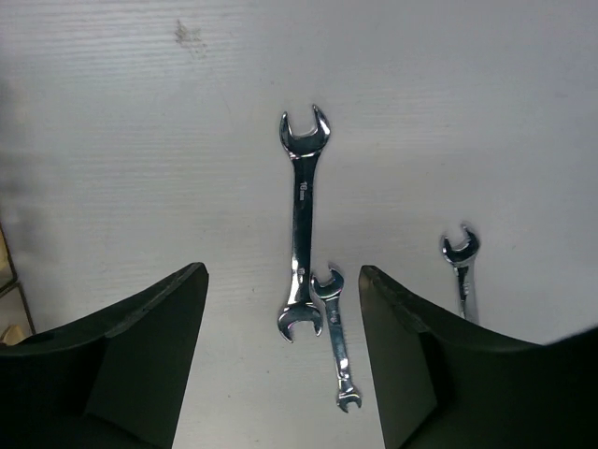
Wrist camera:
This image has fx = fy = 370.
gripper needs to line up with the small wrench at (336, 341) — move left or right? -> right
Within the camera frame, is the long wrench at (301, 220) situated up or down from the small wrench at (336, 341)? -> up
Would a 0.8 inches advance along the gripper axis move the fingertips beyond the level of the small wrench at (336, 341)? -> no
